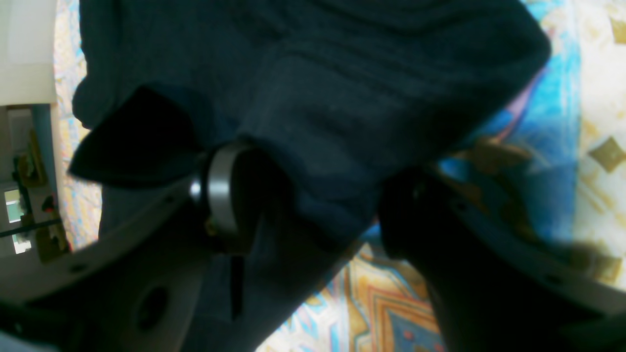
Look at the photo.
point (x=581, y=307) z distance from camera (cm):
4.4
